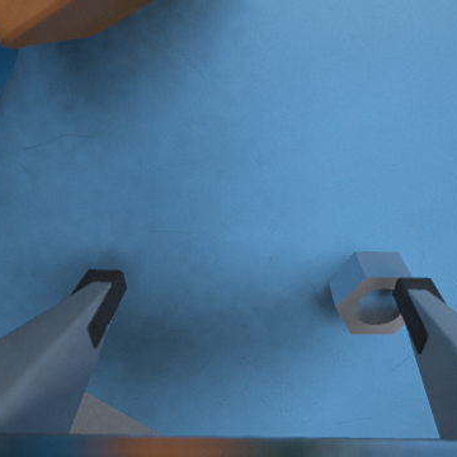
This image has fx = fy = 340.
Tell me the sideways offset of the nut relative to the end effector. right 1.2 in
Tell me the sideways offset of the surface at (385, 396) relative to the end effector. right 2.3 in
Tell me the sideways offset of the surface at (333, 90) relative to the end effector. right 0.7 in
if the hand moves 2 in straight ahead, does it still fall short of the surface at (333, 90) no
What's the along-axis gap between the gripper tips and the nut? ~0.3 in
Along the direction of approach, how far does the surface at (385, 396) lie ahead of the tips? ~0.9 in
